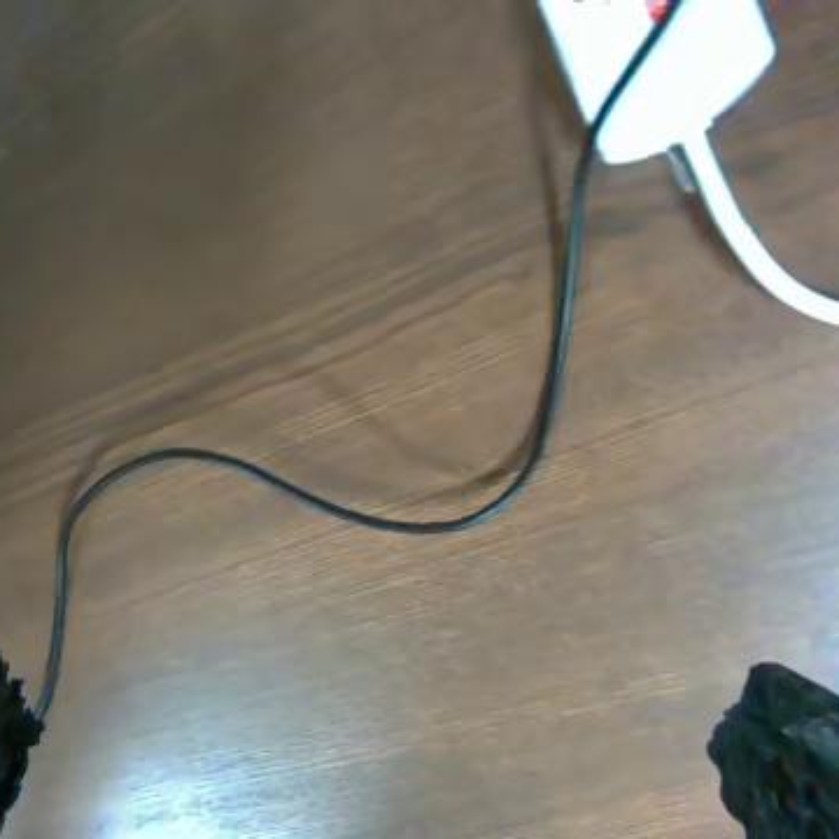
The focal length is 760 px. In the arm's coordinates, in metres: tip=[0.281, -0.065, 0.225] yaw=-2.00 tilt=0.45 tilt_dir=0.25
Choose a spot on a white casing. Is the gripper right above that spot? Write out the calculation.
White casing: at (709, 59)
Where the gripper would land: (545, 455)
Offset right in the picture ~ 0.056 m
Offset up in the picture ~ 0.148 m
Picture right, in the arm's axes = (cos(yaw), sin(yaw)) = (cos(-2.00), sin(-2.00)) = (-0.416, -0.909)
Picture up, in the arm's axes = (-sin(yaw), cos(yaw)) = (0.909, -0.416)
Move = offset right * picture right + offset up * picture up = 0.056 * (-0.416, -0.909) + 0.148 * (0.909, -0.416) = (0.111, -0.112) m
Goal = tip + move = (0.281, -0.065) + (0.111, -0.112) = (0.392, -0.177) m
Distance to move = sqrt(0.111**2 + (-0.112)**2) = 0.158 m
Lined up (within 0.02 m)? 0.158 >= 0.02, so no
